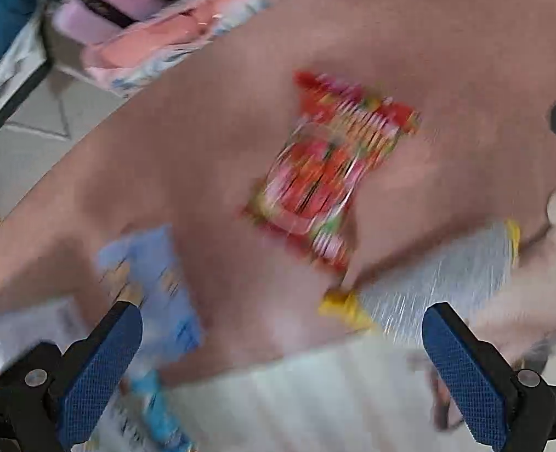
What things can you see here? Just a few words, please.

Several shiny packets, a brown surface, blue gripper fingers

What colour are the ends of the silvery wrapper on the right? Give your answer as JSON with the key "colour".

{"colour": "yellow"}

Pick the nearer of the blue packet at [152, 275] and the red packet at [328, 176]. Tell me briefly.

The red packet is closer.

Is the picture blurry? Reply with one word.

Yes

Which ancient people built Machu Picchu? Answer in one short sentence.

The Inca built Machu Picchu.

